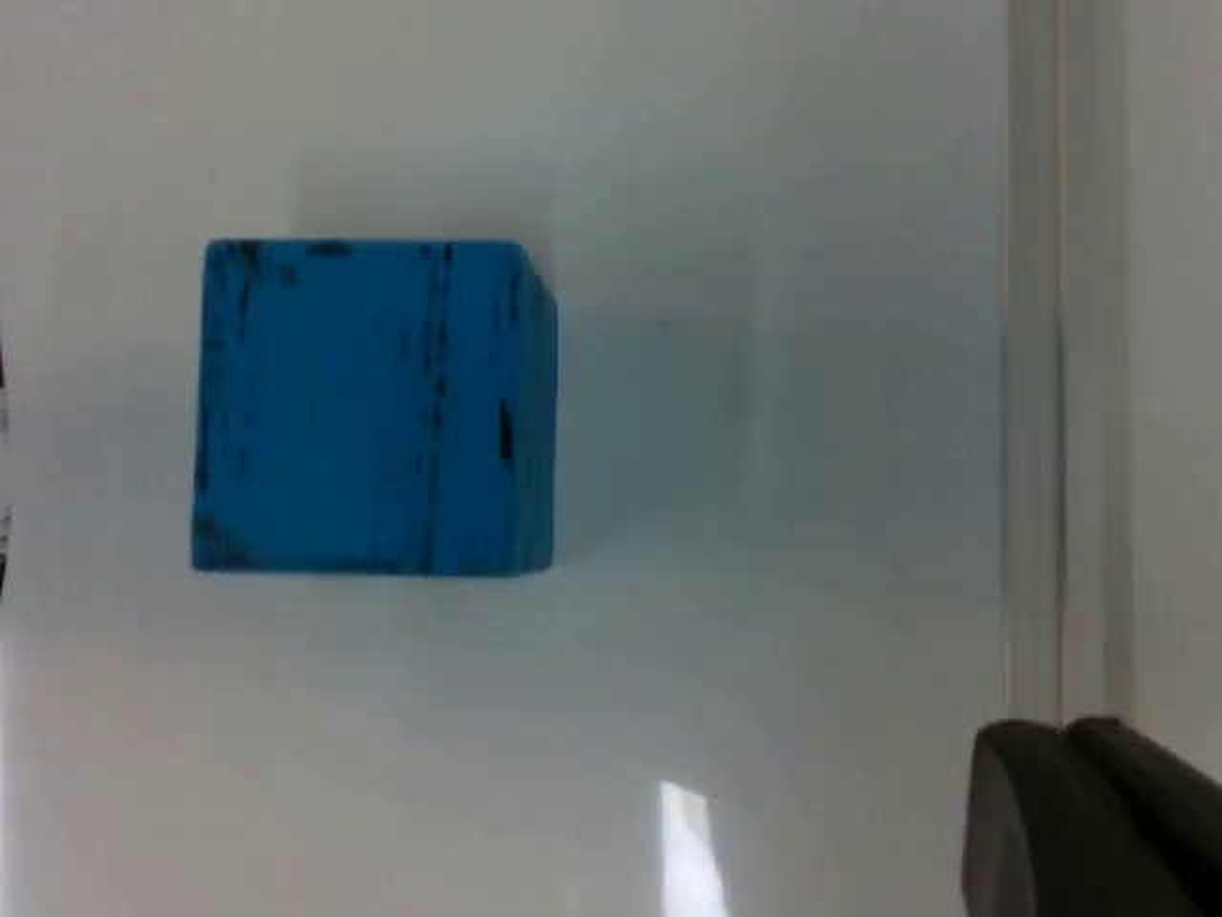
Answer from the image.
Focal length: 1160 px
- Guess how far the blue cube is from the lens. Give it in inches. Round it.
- Looks like 7 inches.
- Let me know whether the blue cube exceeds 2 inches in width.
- Yes.
